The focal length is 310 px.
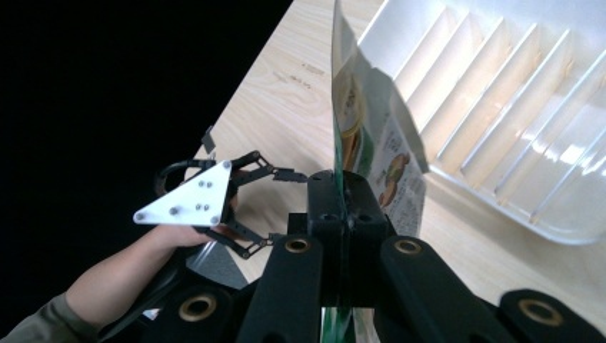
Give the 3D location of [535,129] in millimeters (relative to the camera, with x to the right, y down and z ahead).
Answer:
(201, -36, 266)

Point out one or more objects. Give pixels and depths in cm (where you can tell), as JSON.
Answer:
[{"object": "tray", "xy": [515, 107], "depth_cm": 23.1}, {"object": "pouch", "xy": [362, 150]}]

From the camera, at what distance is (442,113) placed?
285 mm

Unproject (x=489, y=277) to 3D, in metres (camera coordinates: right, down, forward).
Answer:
(0.156, 0.089, 0.258)

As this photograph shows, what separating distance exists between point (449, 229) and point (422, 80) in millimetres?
140

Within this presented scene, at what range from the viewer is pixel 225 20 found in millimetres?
716

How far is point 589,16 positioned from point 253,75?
0.438 metres

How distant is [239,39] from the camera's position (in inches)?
29.48

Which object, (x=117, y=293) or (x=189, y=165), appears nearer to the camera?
(x=189, y=165)

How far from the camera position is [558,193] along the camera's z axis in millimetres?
234

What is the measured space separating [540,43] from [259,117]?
36.2cm

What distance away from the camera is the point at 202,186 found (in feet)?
0.966

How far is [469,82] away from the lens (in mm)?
291

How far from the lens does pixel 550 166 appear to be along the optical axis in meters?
0.252

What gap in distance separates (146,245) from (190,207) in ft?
0.579

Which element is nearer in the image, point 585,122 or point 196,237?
point 585,122

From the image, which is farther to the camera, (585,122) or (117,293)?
(117,293)

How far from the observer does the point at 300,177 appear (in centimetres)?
36.2
